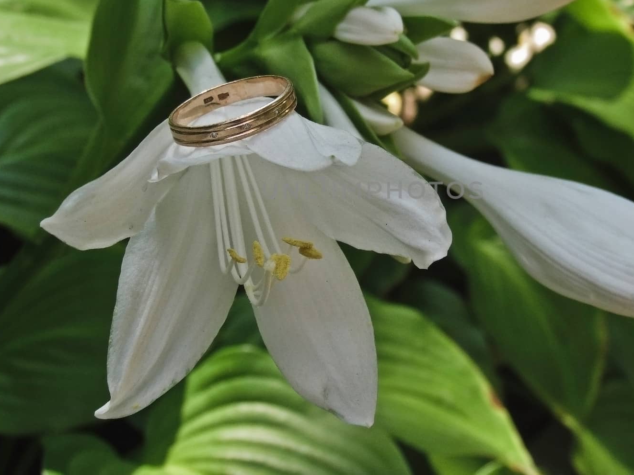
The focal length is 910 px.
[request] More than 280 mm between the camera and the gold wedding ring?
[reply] Nope.
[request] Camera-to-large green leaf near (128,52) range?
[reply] The camera is 183 mm from the large green leaf near (128,52).
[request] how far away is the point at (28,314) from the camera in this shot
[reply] That's 227 mm.
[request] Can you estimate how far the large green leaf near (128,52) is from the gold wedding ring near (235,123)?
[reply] ~54 mm
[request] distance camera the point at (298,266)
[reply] Depth: 160 mm.
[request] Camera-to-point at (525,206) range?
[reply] Maybe 162 mm.
